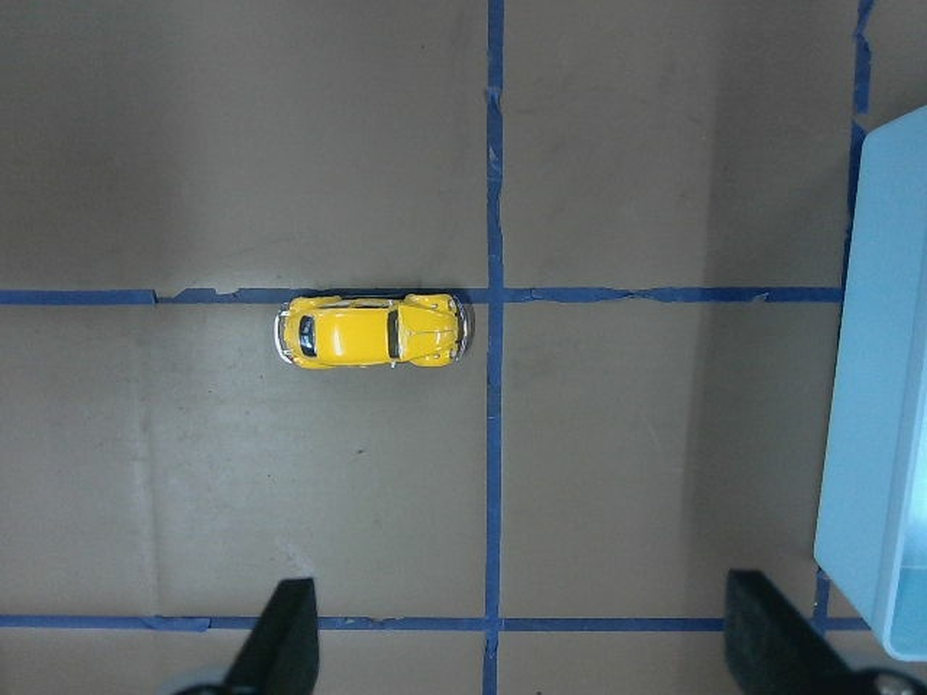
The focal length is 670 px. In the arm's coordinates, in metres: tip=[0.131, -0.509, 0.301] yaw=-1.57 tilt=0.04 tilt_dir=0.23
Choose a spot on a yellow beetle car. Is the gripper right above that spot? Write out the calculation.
Yellow beetle car: at (420, 329)
Where the gripper would land: (489, 397)
Offset right in the image ≈ -0.043 m
Offset up in the image ≈ 0.050 m
Image right, in the arm's axes = (cos(yaw), sin(yaw)) = (cos(-1.57), sin(-1.57)) = (0.001, -1.000)
Image up, in the arm's axes = (-sin(yaw), cos(yaw)) = (1.000, 0.001)
Move = offset right × image right + offset up × image up = -0.043 × (0.001, -1.000) + 0.050 × (1.000, 0.001) = (0.050, 0.043) m
New position = tip + move = (0.131, -0.509) + (0.050, 0.043) = (0.181, -0.466) m
Length of the move = √(0.050² + 0.043²) = 0.066 m
Lined up (within 0.02 m)? 0.066 ≥ 0.02, so no
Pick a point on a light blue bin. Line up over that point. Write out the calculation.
Light blue bin: at (871, 546)
Where the gripper would land: (489, 397)
Offset right in the image ≈ 0.222 m
Offset up in the image ≈ -0.084 m
Image right, in the arm's axes = (cos(yaw), sin(yaw)) = (cos(-1.57), sin(-1.57)) = (0.001, -1.000)
Image up, in the arm's axes = (-sin(yaw), cos(yaw)) = (1.000, 0.001)
Move = offset right × image right + offset up × image up = 0.222 × (0.001, -1.000) + (-0.084) × (1.000, 0.001) = (-0.084, -0.222) m
New position = tip + move = (0.131, -0.509) + (-0.084, -0.222) = (0.047, -0.731) m
Length of the move = √((-0.084)² + (-0.222)²) = 0.237 m
Lined up before the move (within 0.02 m)? 0.237 ≥ 0.02, so no
